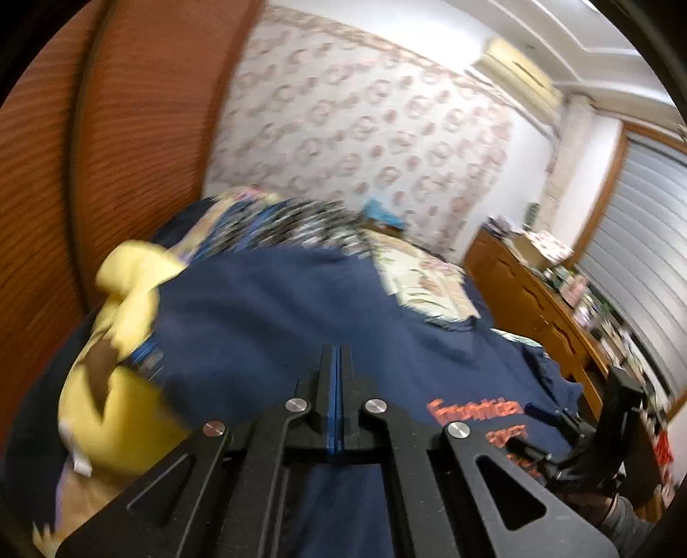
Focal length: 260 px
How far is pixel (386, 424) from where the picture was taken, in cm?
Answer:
around 6.8 cm
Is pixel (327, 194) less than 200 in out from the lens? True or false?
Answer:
true
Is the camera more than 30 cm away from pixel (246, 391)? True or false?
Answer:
false
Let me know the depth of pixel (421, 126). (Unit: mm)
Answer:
around 1567 mm
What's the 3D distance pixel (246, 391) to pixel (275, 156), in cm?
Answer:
around 188.7 cm
